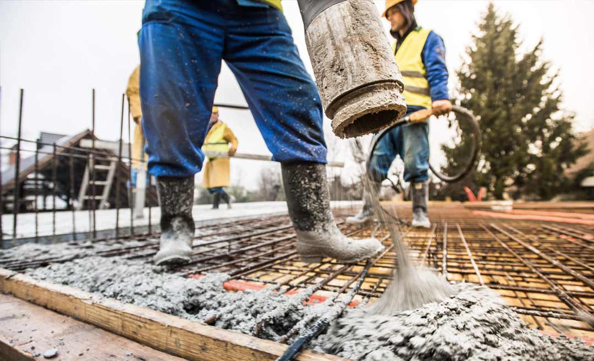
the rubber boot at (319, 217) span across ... 14 cm
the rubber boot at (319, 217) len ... 40 cm
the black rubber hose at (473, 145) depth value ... 245 cm
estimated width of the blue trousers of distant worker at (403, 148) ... 48 cm
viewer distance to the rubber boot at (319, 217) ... 119 cm
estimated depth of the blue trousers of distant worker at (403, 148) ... 264 cm
